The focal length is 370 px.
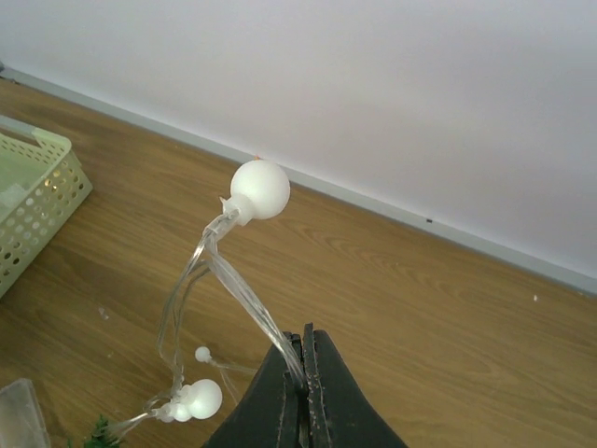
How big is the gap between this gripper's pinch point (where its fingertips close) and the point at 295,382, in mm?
27

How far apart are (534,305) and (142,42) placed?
58.6cm

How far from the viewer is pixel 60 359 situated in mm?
394

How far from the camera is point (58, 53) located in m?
0.566

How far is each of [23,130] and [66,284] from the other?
20.3 cm

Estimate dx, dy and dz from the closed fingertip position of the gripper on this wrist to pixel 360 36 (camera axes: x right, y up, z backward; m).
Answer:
(0.055, 0.206, -0.237)

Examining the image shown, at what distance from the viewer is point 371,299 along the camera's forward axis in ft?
1.428

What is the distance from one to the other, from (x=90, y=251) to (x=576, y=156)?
55.0 centimetres

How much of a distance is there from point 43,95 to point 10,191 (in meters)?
0.216

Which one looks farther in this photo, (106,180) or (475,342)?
(106,180)

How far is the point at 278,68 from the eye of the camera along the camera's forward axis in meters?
0.405

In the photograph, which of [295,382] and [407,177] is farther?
[407,177]

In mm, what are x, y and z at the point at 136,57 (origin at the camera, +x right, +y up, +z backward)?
(-223, 229, -493)

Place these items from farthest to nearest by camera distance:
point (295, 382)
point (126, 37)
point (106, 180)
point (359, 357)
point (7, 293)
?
point (106, 180)
point (126, 37)
point (7, 293)
point (359, 357)
point (295, 382)

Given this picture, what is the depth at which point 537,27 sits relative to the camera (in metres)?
0.268

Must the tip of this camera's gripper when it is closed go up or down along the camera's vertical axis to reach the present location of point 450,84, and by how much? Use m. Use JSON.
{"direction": "up", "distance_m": 0.163}

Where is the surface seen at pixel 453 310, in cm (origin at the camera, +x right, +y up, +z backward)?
(18.2, -10.0, -42.9)

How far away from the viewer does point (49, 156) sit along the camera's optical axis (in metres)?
0.484

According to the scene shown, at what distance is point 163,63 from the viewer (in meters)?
0.480

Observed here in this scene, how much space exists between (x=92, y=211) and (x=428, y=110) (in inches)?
17.40

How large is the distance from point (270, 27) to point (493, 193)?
0.307 metres

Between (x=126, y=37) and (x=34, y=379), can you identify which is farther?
(x=126, y=37)

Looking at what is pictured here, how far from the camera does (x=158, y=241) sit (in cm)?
47.1

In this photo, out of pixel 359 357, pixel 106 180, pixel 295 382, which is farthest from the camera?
pixel 106 180

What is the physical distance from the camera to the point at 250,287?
1.438 ft

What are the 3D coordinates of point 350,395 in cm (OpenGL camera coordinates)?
(0.8, -2.8, -6.0)

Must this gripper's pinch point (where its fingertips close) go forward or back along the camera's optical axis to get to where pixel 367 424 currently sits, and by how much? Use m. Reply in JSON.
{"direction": "back", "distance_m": 0.043}
